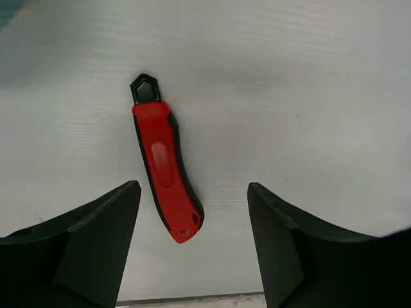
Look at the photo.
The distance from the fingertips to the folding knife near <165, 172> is 0.057 metres.
